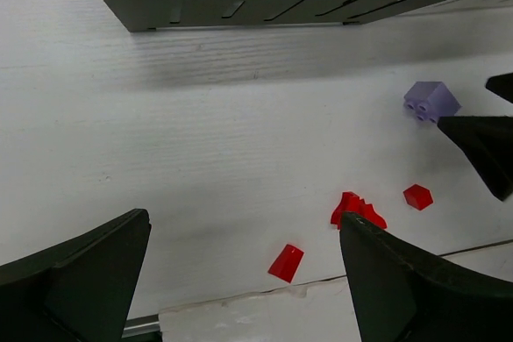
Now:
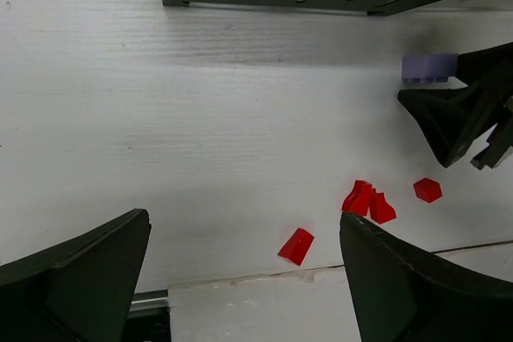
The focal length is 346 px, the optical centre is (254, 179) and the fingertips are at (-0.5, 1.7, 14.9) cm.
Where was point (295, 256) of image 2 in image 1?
[286, 273]
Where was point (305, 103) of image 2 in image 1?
[286, 119]
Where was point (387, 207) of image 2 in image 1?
[376, 217]
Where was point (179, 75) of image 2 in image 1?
[152, 101]
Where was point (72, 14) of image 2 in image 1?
[37, 48]
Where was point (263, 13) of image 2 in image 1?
[235, 31]
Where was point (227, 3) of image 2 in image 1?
[195, 25]
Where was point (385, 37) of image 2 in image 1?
[364, 44]
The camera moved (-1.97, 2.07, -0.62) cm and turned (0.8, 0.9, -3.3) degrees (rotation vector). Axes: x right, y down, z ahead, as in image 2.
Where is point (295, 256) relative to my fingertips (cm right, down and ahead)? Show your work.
In image 1: (286, 273)
Lens distortion: small
Corrected for the turn = (286, 273) rotated by (-0.8, -0.9, 3.3) degrees = (275, 280)
Parallax in y = 280 - 256 = 24 px
Pixels from centre = 280 - 179 = 101 px
Depth = (focal length · move down - pixels from centre · move ahead) / parallax = (346 · 2.07 - 101 · (-0.62)) / 24 = (716.22 - (-62.62)) / 24 = 778.84 / 24 = 32.5 cm
Right of the camera = (x - centre x) · depth / focal length = (295 - 254) · 32.5 / 346 = 3.9 cm
Down from the camera = (y - centre y) · depth / focal length = (256 - 179) · 32.5 / 346 = 7.2 cm
From the fingertips = (right, down, depth) - fingertips = (3.9, 7.2, 32.5) - (-0.5, 1.7, 14.9) = (4.4, 5.5, 17.6) cm
Is that point where the fingertips would close? no
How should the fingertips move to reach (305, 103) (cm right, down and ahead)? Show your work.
In image 1: (286, 119)
Lens distortion: small
Corrected for the turn = (286, 119) rotated by (-0.8, -0.9, 3.3) degrees = (284, 126)
Parallax in y = 126 - 103 = 23 px
Pixels from centre = 126 - 179 = -53 px
Depth = (focal length · move down - pixels from centre · move ahead) / parallax = (346 · 2.07 - (-53) · (-0.62)) / 23 = (716.22 - 32.86) / 23 = 683.36 / 23 = 29.7 cm
Right of the camera = (x - centre x) · depth / focal length = (305 - 254) · 29.7 / 346 = 4.4 cm
Down from the camera = (y - centre y) · depth / focal length = (103 - 179) · 29.7 / 346 = -6.5 cm
From the fingertips = (right, down, depth) - fingertips = (4.4, -6.5, 29.7) - (-0.5, 1.7, 14.9) = (4.9, -8.2, 14.8) cm
Is that point where the fingertips would close? no
